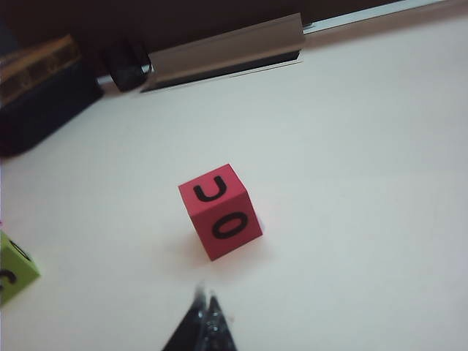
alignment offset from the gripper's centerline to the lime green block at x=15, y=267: 21.7cm left, then 17.2cm down
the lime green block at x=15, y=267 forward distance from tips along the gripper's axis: 16.9cm
